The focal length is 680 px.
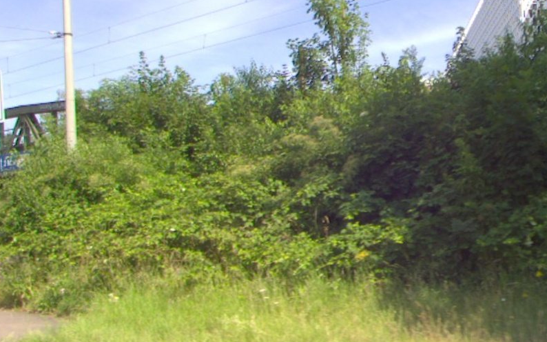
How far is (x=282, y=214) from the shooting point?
1236 cm

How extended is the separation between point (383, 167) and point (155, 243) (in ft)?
13.9

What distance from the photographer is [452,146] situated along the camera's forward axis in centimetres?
1133

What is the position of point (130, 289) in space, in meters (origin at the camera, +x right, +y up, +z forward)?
(-2.21, -1.81, 11.04)

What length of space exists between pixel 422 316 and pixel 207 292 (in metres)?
3.81

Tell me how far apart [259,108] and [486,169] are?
10975 mm

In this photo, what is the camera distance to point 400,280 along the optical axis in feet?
32.0

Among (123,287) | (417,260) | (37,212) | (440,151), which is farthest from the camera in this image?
(37,212)

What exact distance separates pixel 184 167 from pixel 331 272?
1016 cm

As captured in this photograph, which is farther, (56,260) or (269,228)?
(56,260)

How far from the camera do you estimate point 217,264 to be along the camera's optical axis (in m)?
12.0

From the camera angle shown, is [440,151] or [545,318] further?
[440,151]

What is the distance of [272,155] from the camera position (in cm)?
1459

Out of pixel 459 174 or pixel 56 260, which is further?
pixel 56 260

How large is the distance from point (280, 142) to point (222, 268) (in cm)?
322

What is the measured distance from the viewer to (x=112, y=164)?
665 inches

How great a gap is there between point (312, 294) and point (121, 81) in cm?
1897

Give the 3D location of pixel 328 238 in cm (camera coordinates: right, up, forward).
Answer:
(102, -117, 1230)

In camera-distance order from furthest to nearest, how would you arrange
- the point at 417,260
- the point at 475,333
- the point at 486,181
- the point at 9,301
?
the point at 9,301
the point at 486,181
the point at 417,260
the point at 475,333

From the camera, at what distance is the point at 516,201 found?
34.6ft

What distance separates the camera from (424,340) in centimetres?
729

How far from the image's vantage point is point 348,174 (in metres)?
11.7

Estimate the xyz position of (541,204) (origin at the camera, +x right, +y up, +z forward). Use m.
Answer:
(3.90, -0.45, 9.44)
